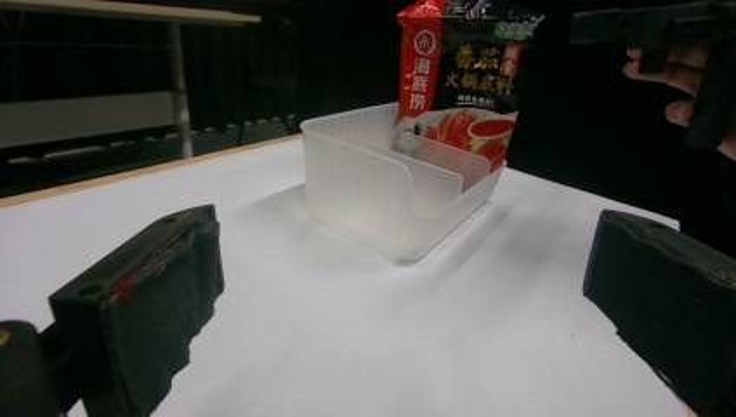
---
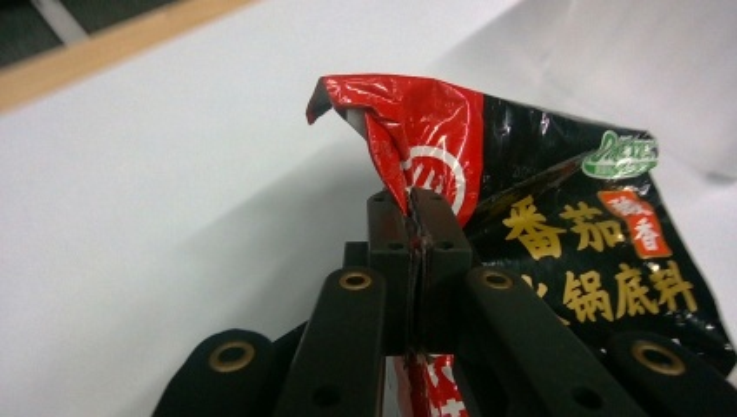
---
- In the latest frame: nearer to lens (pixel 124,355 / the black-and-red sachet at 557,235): The black-and-red sachet at 557,235.
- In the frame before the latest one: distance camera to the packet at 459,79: 429 mm.
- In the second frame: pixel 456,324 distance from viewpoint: 79 mm.
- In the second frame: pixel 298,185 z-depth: 190 mm.
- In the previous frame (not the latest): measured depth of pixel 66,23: 1491 mm.
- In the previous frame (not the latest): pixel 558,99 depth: 729 mm.
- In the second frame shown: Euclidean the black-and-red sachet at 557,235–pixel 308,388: 97 mm.
